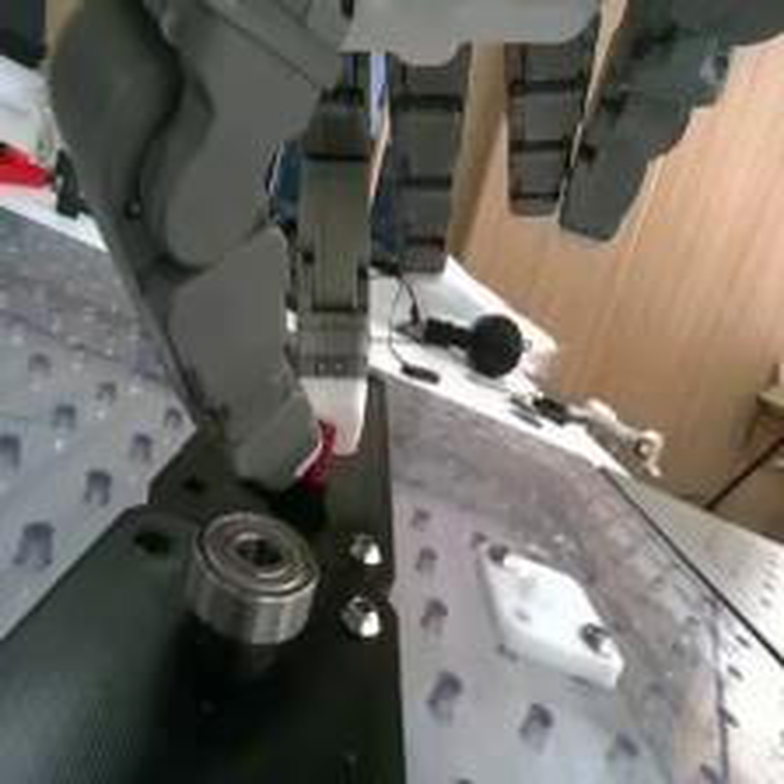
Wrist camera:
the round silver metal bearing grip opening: 22 millimetres
